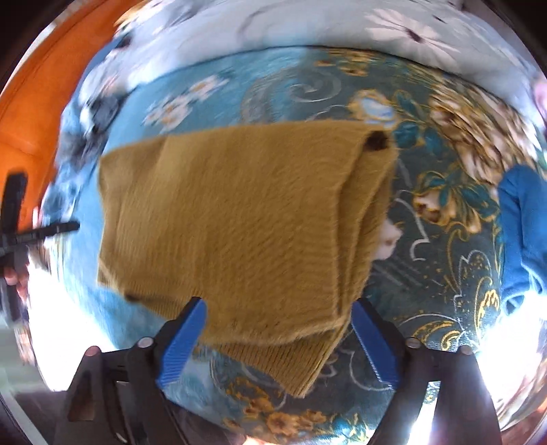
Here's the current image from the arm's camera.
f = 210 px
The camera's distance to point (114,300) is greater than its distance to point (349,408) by 9.9 centimetres.
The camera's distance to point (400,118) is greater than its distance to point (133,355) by 14.6 centimetres.
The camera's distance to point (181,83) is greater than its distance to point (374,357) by 25.4 centimetres.
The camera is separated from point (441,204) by 17.7 centimetres.
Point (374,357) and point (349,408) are 16.4 centimetres apart.
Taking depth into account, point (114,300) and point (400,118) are 50.3 centimetres apart.
